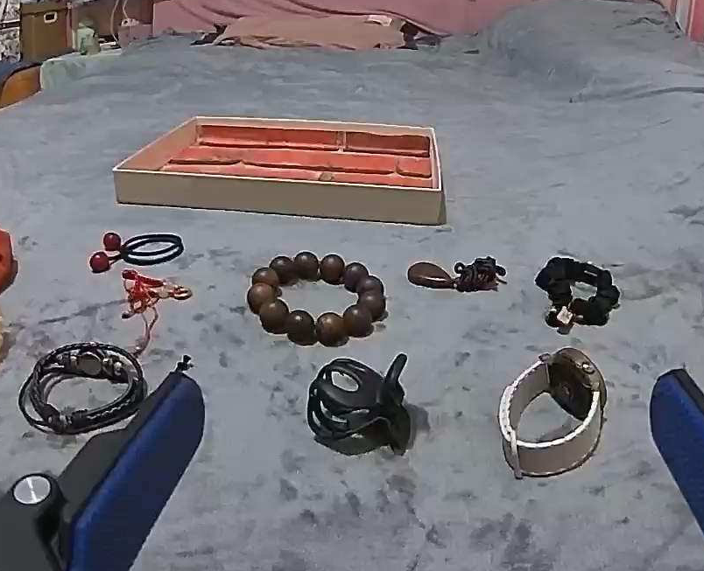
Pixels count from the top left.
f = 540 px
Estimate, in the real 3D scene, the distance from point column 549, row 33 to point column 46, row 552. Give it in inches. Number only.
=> 67.5
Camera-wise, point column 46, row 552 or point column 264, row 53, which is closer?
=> point column 46, row 552
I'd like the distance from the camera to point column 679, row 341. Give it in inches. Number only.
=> 13.2
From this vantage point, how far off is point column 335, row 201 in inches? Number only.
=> 19.4
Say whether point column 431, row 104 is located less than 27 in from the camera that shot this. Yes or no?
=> no
